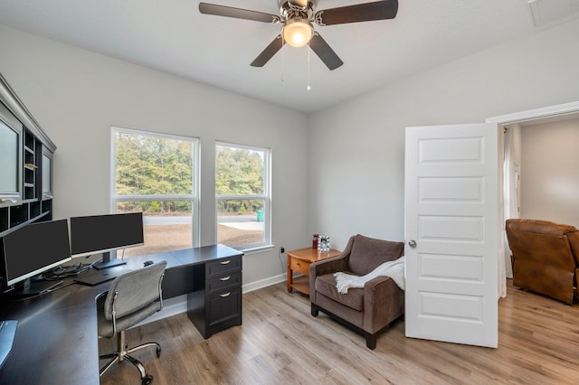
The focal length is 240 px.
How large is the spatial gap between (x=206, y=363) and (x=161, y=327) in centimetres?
86

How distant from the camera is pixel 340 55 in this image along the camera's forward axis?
7.89 ft

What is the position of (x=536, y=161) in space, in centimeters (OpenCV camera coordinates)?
(470, -59, 447)

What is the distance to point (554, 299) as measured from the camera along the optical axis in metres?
3.02

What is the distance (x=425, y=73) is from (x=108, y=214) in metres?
3.78

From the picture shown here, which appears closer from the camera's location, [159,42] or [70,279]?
[70,279]

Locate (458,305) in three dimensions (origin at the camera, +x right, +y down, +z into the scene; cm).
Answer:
(159, 107, 222)

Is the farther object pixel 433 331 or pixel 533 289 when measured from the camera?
pixel 533 289

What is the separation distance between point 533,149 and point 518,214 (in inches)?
51.4

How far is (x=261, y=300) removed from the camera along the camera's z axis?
3170mm

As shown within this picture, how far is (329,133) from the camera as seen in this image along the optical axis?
12.7 feet

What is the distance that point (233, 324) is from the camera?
8.36ft

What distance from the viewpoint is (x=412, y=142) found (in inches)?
93.7

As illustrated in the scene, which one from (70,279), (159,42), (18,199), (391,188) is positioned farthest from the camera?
(391,188)

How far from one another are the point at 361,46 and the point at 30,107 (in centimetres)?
307

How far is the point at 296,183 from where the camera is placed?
13.4 feet

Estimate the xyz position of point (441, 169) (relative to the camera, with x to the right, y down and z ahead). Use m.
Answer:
(1.47, -0.22, 2.28)

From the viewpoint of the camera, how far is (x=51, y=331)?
1126 millimetres

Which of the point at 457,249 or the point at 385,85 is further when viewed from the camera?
the point at 385,85

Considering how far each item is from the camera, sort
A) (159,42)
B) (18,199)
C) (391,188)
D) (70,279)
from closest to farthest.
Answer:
(18,199)
(70,279)
(159,42)
(391,188)

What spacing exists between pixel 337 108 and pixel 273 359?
3.36 meters

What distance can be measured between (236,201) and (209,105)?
1370 mm

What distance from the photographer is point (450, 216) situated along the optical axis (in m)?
2.25
